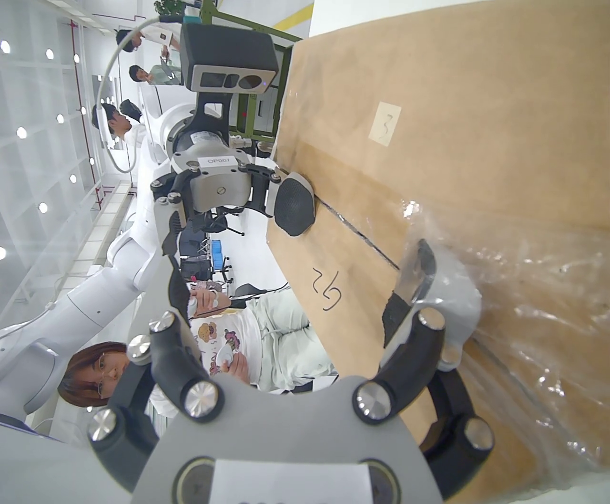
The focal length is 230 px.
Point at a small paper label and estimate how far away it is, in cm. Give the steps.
Location: (385, 123)
Edges: (378, 142), (391, 104)
Span in pixels = √((391 - 378)² + (142 - 104)²) = 40 px
True span ≈ 2.1 cm
Distance = focal length · true span / span in pixels = 230 · 2.1 / 40 = 12.1 cm
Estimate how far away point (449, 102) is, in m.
0.092
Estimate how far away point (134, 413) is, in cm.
6.3
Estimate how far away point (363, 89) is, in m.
0.136
